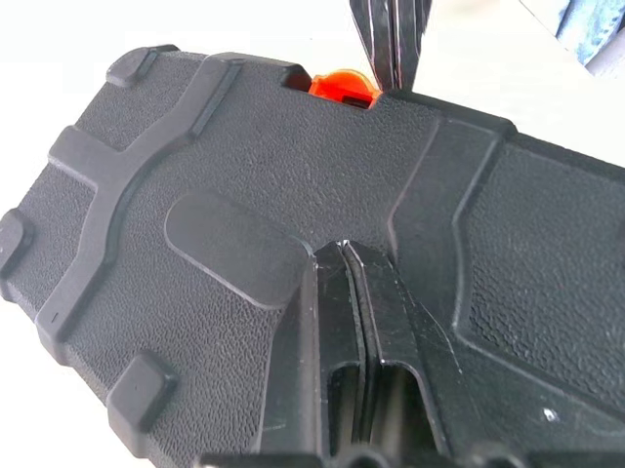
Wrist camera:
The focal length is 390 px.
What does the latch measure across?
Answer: About 1.1 centimeters across.
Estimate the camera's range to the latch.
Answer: 13.0 centimeters.
